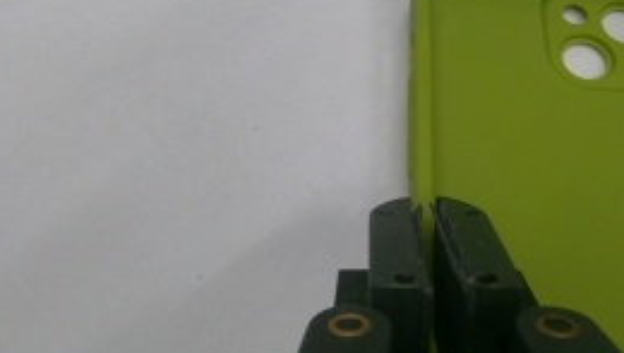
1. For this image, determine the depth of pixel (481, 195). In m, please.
0.110 meters
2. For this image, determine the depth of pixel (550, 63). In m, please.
0.130 meters
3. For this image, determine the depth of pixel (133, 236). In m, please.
0.122 meters
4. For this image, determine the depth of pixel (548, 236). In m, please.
0.104 meters
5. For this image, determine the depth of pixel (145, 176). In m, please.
0.128 meters
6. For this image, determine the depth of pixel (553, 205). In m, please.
0.108 meters
